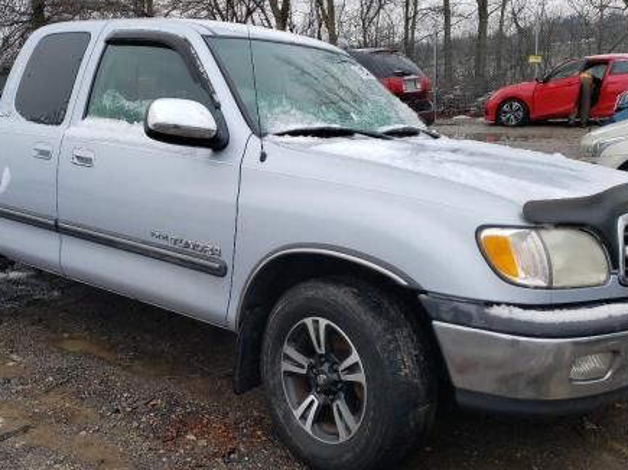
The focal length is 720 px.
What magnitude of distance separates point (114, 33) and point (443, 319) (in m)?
2.36

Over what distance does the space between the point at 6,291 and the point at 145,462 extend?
3.23 m

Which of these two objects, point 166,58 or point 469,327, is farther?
point 166,58

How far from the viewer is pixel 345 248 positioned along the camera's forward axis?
8.84 feet

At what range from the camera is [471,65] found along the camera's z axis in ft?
88.5

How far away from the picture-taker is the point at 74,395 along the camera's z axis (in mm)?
3712

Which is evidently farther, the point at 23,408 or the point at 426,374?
the point at 23,408

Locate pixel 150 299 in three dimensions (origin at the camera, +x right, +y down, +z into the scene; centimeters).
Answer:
(-80, 32, 348)

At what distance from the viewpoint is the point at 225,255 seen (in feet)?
10.1

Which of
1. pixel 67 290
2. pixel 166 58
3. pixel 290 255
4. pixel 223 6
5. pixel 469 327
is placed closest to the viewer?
pixel 469 327

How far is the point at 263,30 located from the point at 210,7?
80.4ft

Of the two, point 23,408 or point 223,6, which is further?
point 223,6

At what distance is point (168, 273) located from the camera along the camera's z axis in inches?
132

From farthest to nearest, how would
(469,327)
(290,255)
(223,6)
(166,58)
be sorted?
1. (223,6)
2. (166,58)
3. (290,255)
4. (469,327)

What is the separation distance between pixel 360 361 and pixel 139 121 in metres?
1.65

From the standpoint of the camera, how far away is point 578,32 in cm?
2818

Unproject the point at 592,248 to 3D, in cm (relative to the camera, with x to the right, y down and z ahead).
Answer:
(96, 5, 257)

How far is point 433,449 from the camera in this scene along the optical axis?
3207 millimetres

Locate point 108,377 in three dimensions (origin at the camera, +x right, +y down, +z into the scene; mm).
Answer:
(-1158, 804, 3961)

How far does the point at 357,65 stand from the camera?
4255 mm

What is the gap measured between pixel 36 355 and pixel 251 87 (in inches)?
87.7

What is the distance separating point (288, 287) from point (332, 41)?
2593 cm

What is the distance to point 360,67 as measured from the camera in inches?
167
